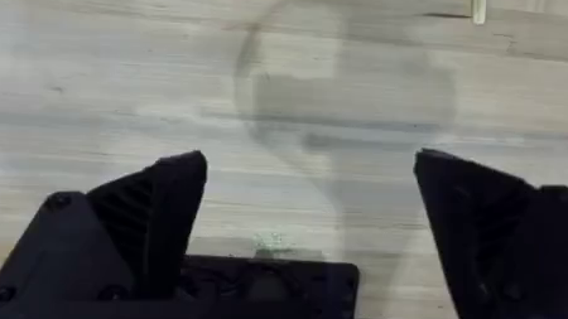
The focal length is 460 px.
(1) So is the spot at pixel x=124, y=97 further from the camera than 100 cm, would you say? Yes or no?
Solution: no
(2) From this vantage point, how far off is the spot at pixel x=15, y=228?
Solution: 49.4 cm
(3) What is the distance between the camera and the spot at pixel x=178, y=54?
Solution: 44.6 cm
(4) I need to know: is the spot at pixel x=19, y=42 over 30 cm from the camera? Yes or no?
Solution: yes
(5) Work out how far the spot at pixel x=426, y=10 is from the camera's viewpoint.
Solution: 43.9 cm
